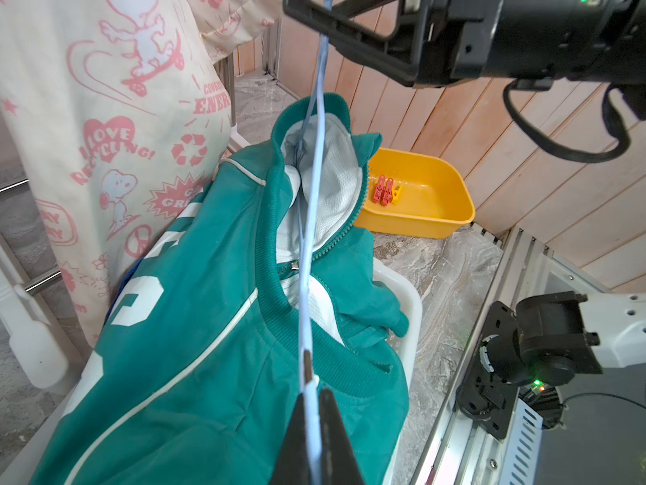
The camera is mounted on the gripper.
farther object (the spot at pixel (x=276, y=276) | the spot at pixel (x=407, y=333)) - The spot at pixel (x=407, y=333).
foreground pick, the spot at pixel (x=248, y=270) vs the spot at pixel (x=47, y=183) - The spot at pixel (x=47, y=183).
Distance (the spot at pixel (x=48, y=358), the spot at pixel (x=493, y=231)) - 0.790 m.
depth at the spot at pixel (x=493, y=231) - 0.649 m.
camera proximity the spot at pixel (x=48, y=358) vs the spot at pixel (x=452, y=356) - The spot at pixel (x=48, y=358).
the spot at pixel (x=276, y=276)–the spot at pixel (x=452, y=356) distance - 0.341 m.
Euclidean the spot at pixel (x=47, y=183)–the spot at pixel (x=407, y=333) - 0.314 m.
